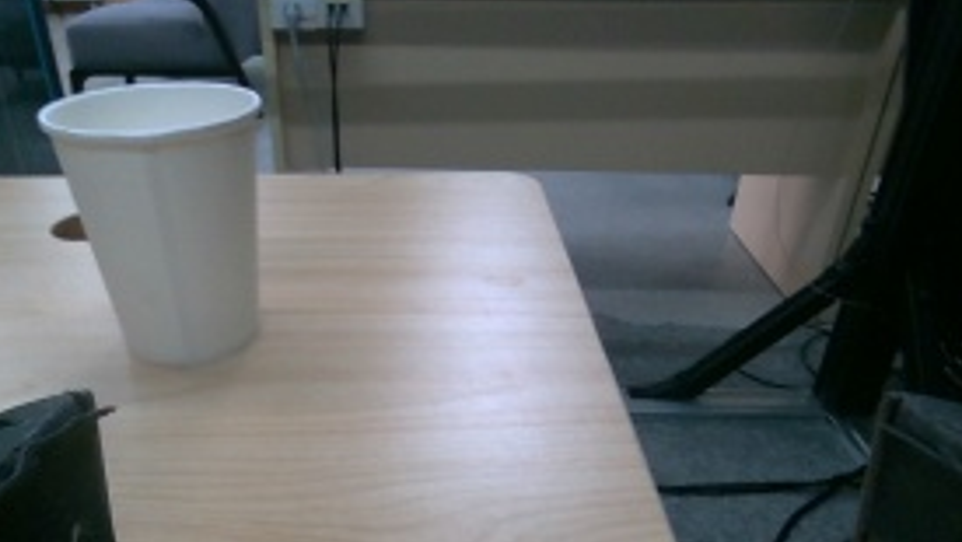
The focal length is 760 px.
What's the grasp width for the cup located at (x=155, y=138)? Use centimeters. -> Something like 5.8 centimeters.
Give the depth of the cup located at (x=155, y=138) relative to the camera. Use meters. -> I'd say 0.234 meters.
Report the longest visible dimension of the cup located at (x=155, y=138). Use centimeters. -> Probably 10.5 centimeters.
